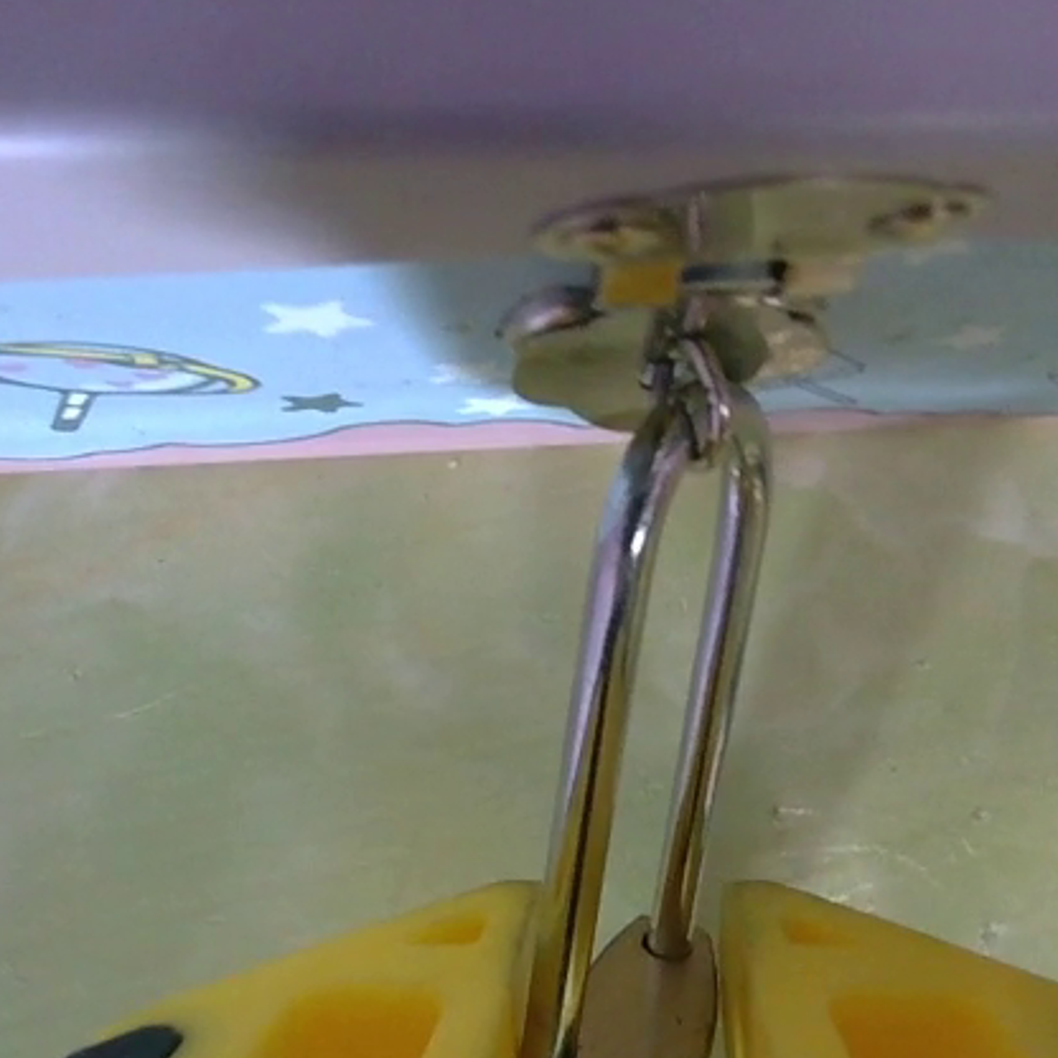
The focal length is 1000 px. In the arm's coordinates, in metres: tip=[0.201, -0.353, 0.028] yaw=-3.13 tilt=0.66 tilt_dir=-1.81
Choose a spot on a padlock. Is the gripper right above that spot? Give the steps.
Padlock: at (626, 1036)
Where the gripper would land: (634, 868)
Gap right in the image ≈ -0.002 m
Gap up in the image ≈ -0.014 m
Image right, in the arm's axes = (cos(yaw), sin(yaw)) = (cos(-3.13), sin(-3.13)) = (-1.000, -0.012)
Image up, in the arm's axes = (-sin(yaw), cos(yaw)) = (0.012, -1.000)
Move = gap right × image right + gap up × image up = -0.002 × (-1.000, -0.012) + (-0.014) × (0.012, -1.000) = (0.002, 0.014) m
Target = tip + move = (0.201, -0.353) + (0.002, 0.014) = (0.203, -0.339) m
Length of the move = √(0.002² + 0.014²) = 0.014 m
Lined up (within 0.02 m)? 0.014 < 0.02, so yes
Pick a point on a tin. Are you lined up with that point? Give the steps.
Tin: at (115, 392)
Where the gripper would land: (634, 868)
Gap right in the image ≈ -0.045 m
Gap up in the image ≈ 0.039 m
Image right, in the arm's axes = (cos(yaw), sin(yaw)) = (cos(-3.13), sin(-3.13)) = (-1.000, -0.012)
Image up, in the arm's axes = (-sin(yaw), cos(yaw)) = (0.012, -1.000)
Move = gap right × image right + gap up × image up = -0.045 × (-1.000, -0.012) + 0.039 × (0.012, -1.000) = (0.045, -0.038) m
Target = tip + move = (0.201, -0.353) + (0.045, -0.038) = (0.246, -0.391) m
Length of the move = √(0.045² + (-0.038)²) = 0.059 m
Lined up (within 0.02 m)? 0.059 ≥ 0.02, so no
